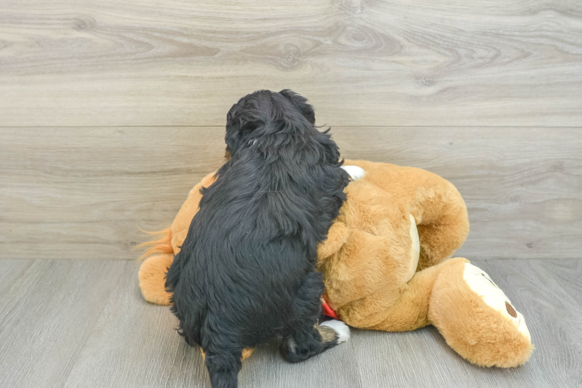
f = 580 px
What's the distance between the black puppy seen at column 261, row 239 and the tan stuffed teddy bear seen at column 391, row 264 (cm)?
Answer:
Somewhere around 16.5 centimeters.
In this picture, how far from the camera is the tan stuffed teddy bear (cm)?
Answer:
It's about 67.2 centimeters away.
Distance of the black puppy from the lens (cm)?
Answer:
The camera is 60.9 centimeters from the black puppy.
